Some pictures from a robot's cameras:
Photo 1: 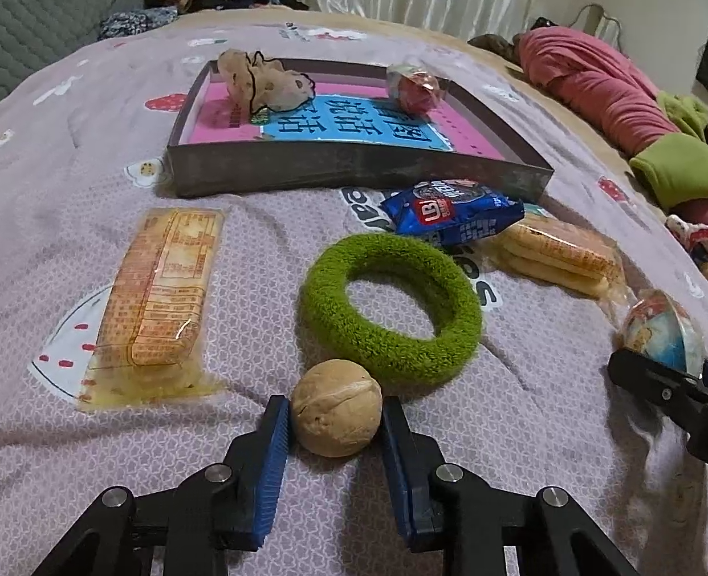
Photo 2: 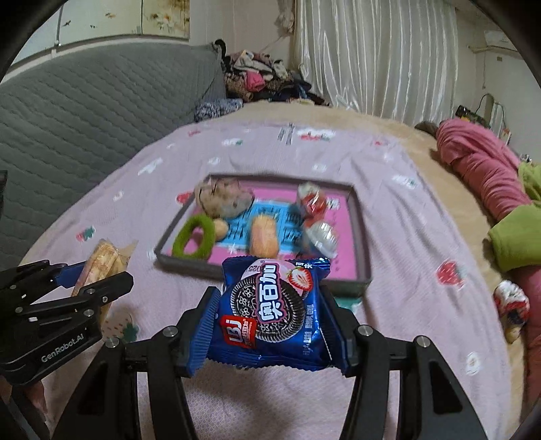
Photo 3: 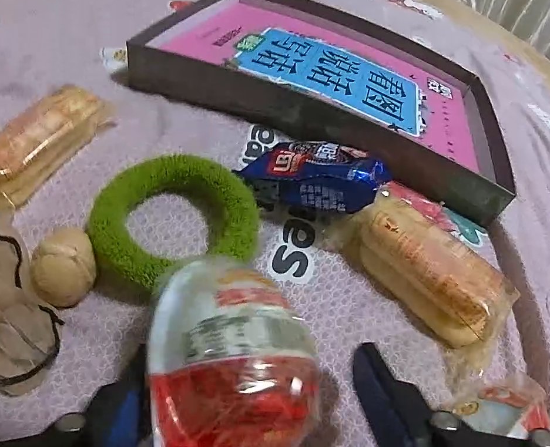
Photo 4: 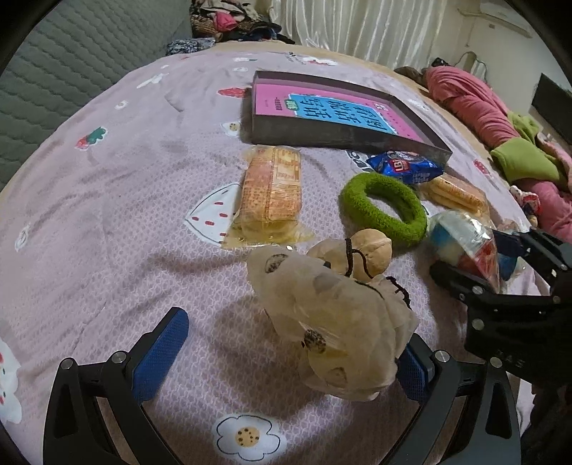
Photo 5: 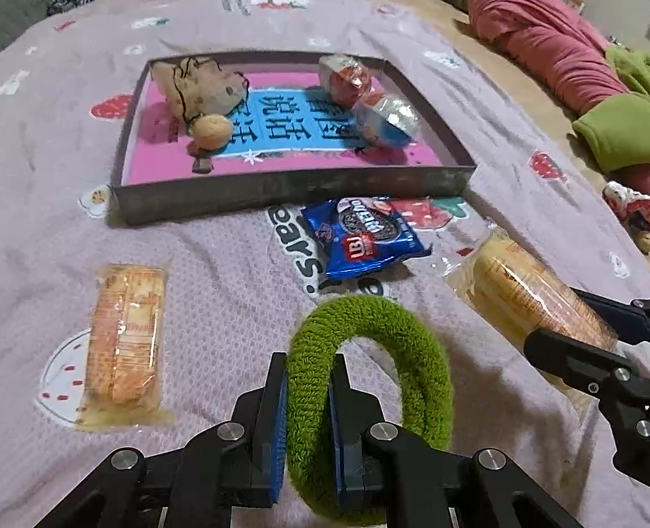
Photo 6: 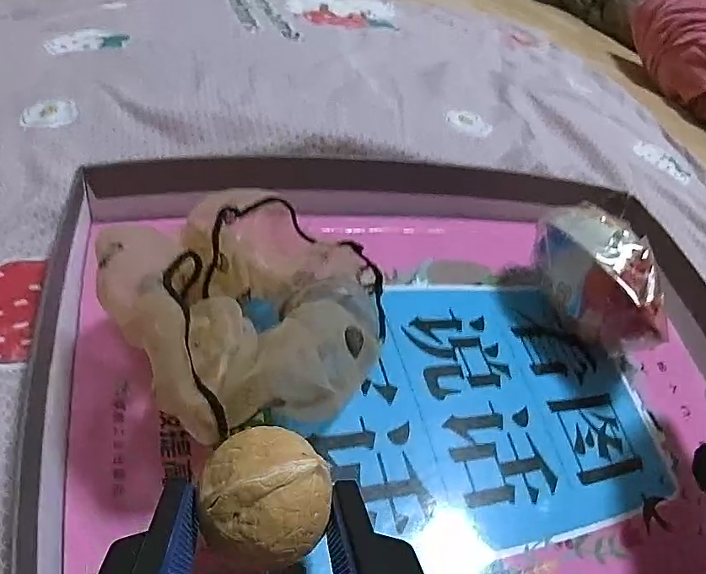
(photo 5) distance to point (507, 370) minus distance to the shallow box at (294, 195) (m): -0.06
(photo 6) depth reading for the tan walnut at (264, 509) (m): 0.10
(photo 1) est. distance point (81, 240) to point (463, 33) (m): 3.08
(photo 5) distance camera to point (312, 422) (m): 0.10
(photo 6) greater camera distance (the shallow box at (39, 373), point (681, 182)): point (681, 182)
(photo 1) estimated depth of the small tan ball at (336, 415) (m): 0.10
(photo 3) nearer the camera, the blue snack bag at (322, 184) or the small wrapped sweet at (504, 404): small wrapped sweet
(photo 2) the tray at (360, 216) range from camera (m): 0.32
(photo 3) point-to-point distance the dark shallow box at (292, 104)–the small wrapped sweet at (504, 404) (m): 0.20
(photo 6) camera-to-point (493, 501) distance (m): 0.16
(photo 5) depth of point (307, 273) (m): 0.22
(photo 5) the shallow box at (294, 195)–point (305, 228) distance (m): 0.03
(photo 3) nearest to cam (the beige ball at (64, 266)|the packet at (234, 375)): packet
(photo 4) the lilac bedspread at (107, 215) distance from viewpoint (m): 0.13
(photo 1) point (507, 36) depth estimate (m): 2.24
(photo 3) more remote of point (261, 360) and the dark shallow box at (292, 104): dark shallow box at (292, 104)
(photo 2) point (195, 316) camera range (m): 0.08
